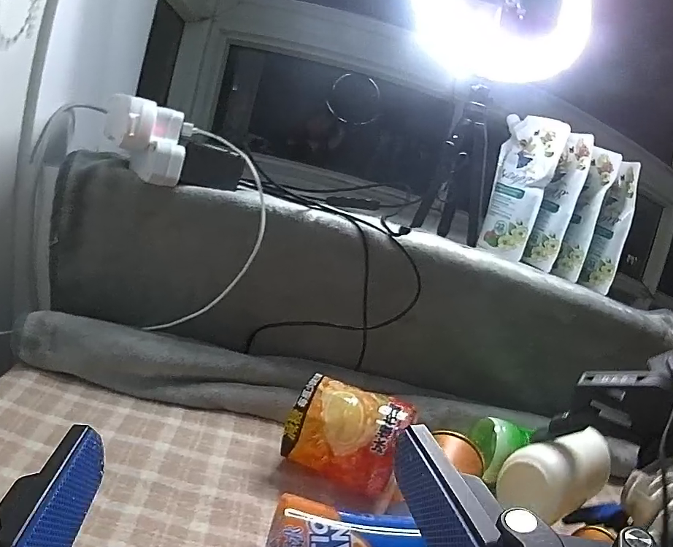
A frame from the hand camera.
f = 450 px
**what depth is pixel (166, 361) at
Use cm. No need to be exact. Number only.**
38

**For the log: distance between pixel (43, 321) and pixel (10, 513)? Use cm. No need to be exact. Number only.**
35

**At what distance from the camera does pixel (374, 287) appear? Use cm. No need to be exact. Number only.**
43

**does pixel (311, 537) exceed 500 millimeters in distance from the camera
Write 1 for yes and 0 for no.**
0

